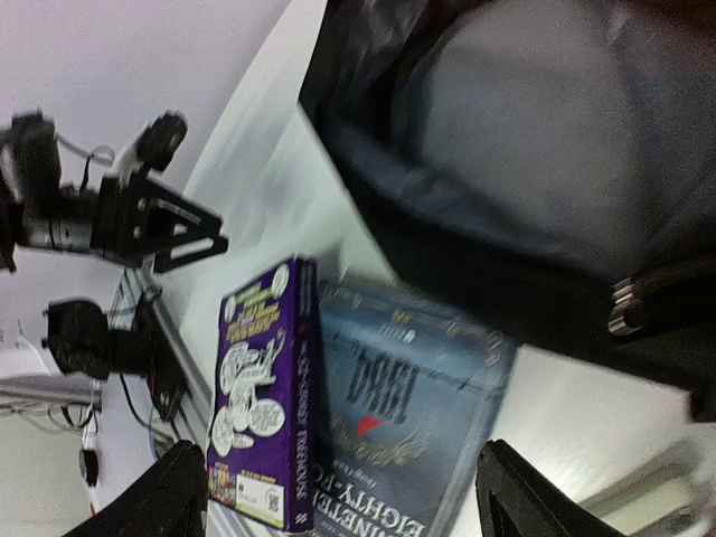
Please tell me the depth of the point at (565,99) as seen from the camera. Estimated at 8.3 inches.
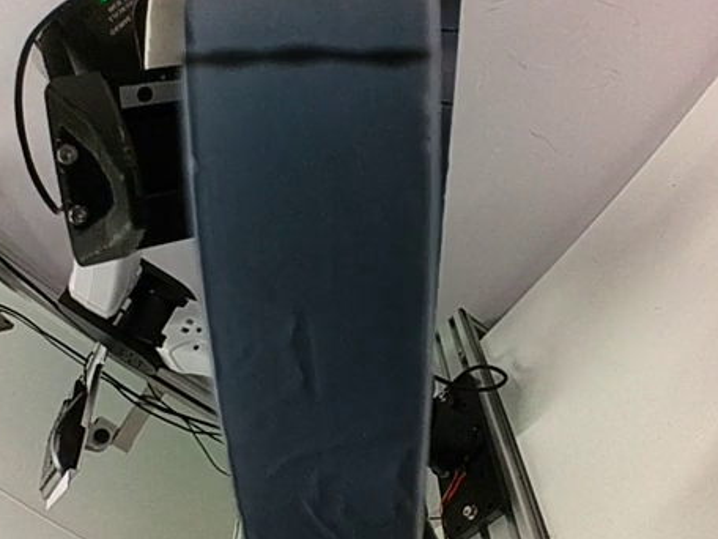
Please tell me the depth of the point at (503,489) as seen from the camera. Estimated at 17.6 inches.
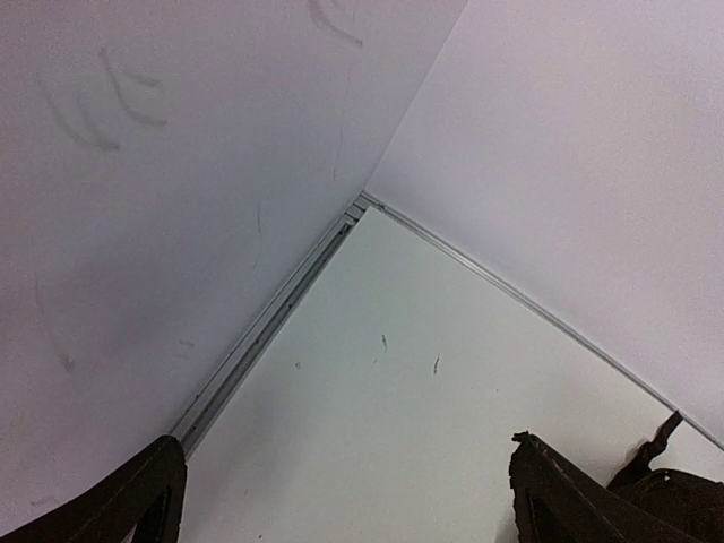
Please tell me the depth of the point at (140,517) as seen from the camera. Estimated at 2.7 inches.
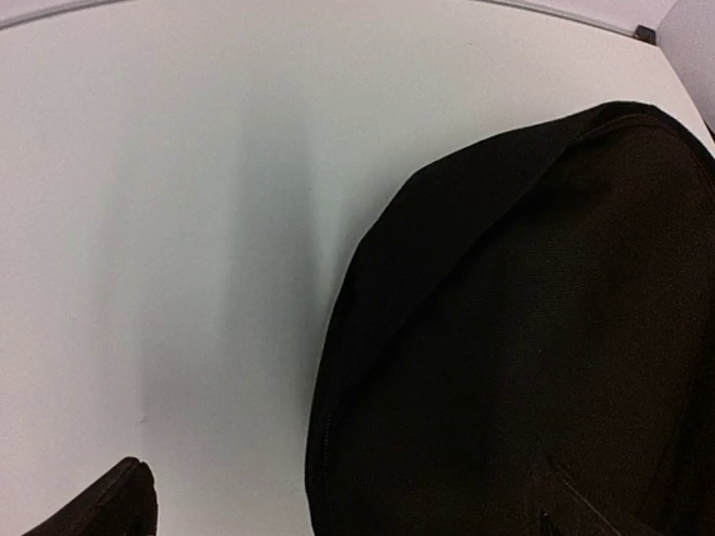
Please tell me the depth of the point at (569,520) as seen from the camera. Estimated at 2.6 inches.
